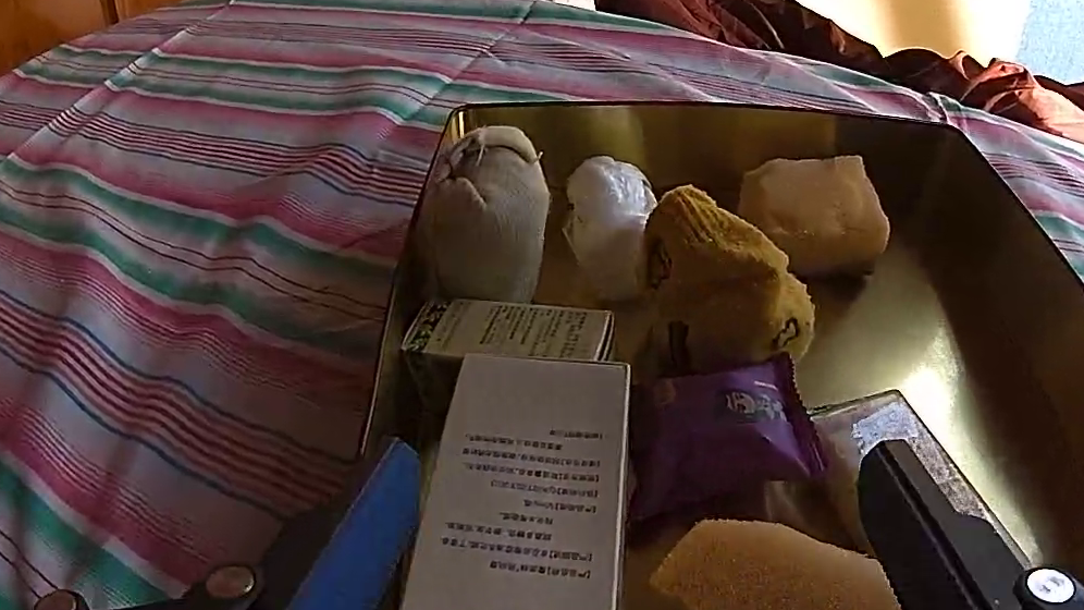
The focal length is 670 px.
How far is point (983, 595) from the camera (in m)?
0.069
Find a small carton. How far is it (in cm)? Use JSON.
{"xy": [517, 559], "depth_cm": 14.5}
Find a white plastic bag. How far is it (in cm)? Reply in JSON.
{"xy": [614, 200], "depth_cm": 29.0}
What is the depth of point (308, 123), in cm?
39.3
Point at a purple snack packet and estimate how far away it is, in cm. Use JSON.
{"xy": [704, 436], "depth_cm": 20.4}
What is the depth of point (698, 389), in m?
0.218
